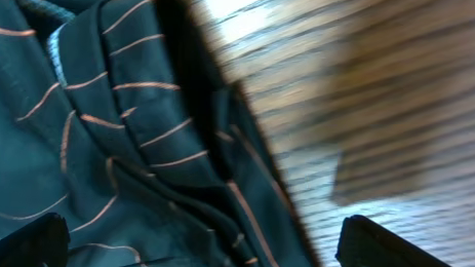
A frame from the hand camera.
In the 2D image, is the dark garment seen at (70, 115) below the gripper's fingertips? No.
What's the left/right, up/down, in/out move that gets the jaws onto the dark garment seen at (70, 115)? Left 3.6 cm / up 3.2 cm / forward 1.0 cm.
